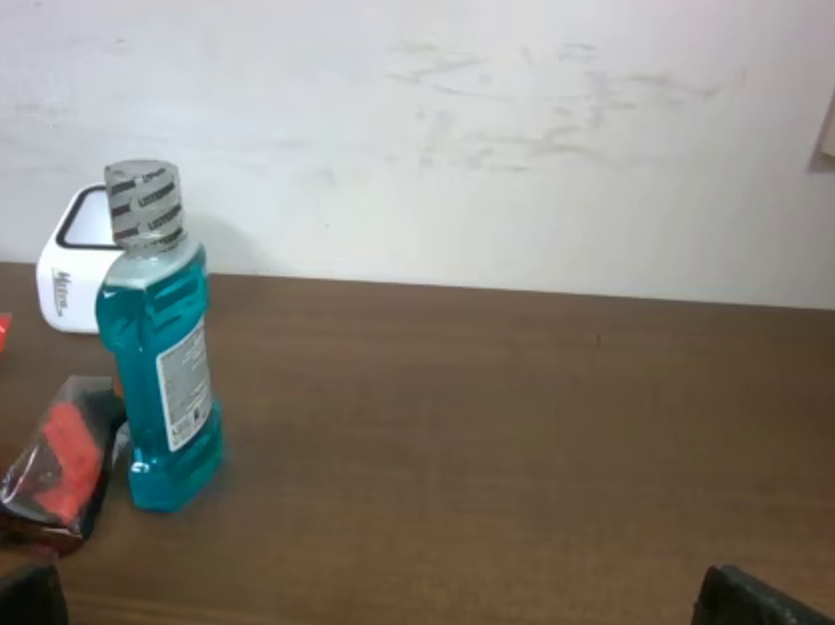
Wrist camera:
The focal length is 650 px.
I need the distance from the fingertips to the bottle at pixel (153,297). 22.4 centimetres
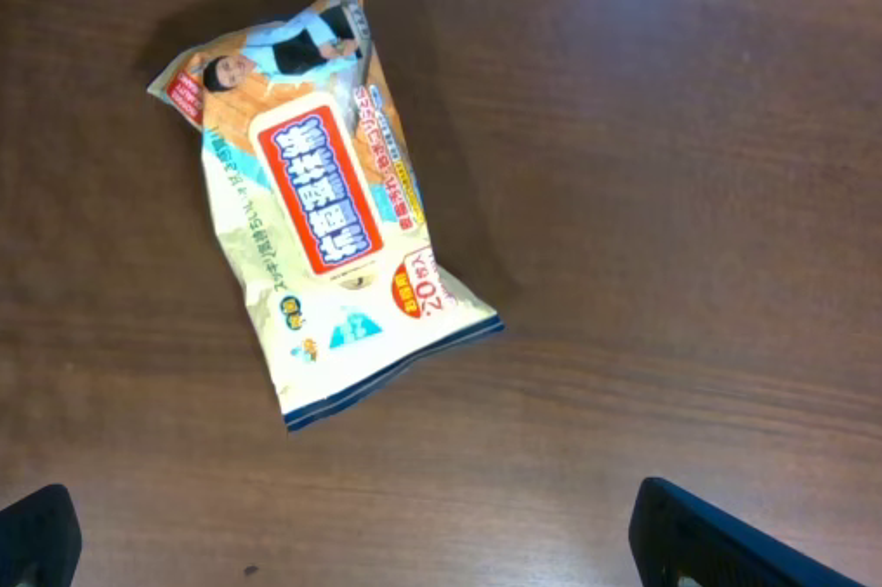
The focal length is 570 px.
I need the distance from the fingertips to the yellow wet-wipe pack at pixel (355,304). 22.8 centimetres
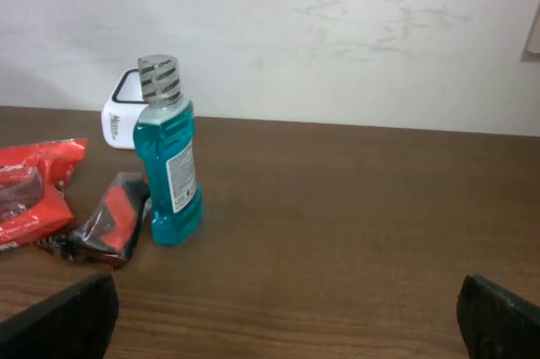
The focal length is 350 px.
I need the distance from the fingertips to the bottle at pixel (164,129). 22.4 centimetres
